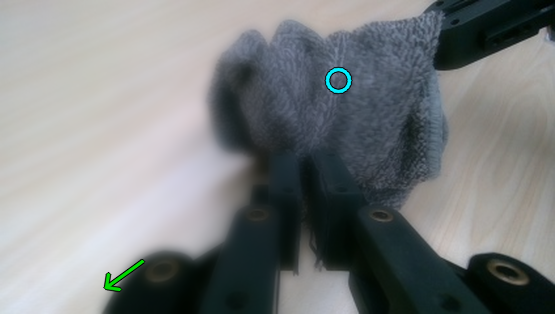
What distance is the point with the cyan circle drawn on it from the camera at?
about 11.7 cm
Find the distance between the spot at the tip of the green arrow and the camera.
about 11.9 cm
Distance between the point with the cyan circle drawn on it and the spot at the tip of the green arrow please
about 13.0 cm
